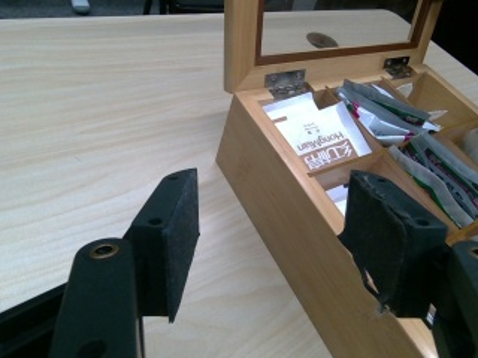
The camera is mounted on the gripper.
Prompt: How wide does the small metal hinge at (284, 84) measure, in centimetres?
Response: 1.9 centimetres.

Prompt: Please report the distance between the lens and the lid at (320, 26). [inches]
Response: 19.7 inches.

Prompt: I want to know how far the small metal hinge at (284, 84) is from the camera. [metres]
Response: 0.246 metres.

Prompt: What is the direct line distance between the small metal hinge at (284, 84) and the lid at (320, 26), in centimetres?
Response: 31.7 centimetres.

